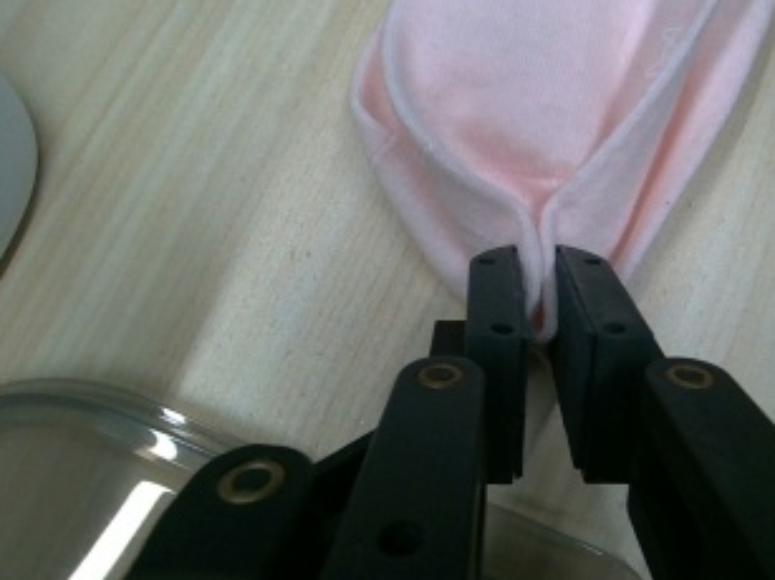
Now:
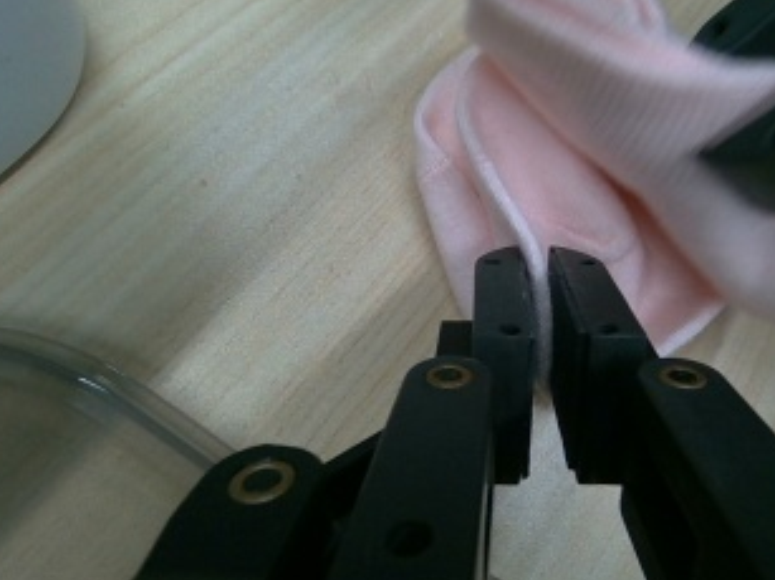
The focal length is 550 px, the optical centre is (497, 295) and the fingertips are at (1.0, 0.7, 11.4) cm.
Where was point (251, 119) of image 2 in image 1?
[188, 137]
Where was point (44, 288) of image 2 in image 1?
[65, 337]
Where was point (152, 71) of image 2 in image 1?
[96, 123]
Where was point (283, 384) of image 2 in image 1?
[274, 370]
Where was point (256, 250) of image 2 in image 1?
[223, 256]
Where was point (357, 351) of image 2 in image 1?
[332, 325]
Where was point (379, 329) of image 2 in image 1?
[348, 298]
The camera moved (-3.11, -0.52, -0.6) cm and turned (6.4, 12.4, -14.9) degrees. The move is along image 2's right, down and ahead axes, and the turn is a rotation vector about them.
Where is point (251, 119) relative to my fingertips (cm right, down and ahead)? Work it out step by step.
In image 1: (188, 137)
Lens distortion: small
Corrected for the turn = (188, 137) rotated by (-6.4, -12.4, 14.9) degrees = (77, 84)
Parallax in x = 77 − 251 = -174 px
Pixels from centre = 77 − 497 = -420 px
Depth = (focal length × move right − pixels from centre × move ahead) ÷ parallax = (550 × (-3.11) − (-420) × (-0.6)) ÷ (-174) = (-1710.5 − 252) ÷ (-174) = -1962.5 ÷ (-174) = 11.3 cm
Right of the camera = (x − centre x) × depth ÷ focal length = (251 − 497) × 11.3 ÷ 550 = -5.1 cm
Down from the camera = (y − centre y) × depth ÷ focal length = (119 − 295) × 11.3 ÷ 550 = -3.6 cm
Offset = (right, down, depth) − fingertips = (-5.1, -3.6, 11.3) − (1.0, 0.7, 11.4) = (-6.1, -4.3, -0.1) cm
Would closing now pinch that exact spot? no
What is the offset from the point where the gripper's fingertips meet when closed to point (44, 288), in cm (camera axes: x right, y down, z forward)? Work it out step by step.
In image 1: (65, 337)
Lens distortion: small
Corrected for the turn = (65, 337) rotated by (-6.4, -12.4, 14.9) degrees = (-176, 258)
Parallax in x = -176 − 44 = -220 px
Pixels from centre = -176 − 497 = -673 px
Depth = (focal length × move right − pixels from centre × move ahead) ÷ parallax = (550 × (-3.11) − (-673) × (-0.6)) ÷ (-220) = (-1710.5 − 403.8) ÷ (-220) = -2114.3 ÷ (-220) = 9.6 cm
Right of the camera = (x − centre x) × depth ÷ focal length = (44 − 497) × 9.6 ÷ 550 = -7.9 cm
Down from the camera = (y − centre y) × depth ÷ focal length = (288 − 295) × 9.6 ÷ 550 = -0.1 cm
Offset = (right, down, depth) − fingertips = (-7.9, -0.1, 9.6) − (1.0, 0.7, 11.4) = (-8.9, -0.8, -1.8) cm
Would closing now pinch that exact spot? no
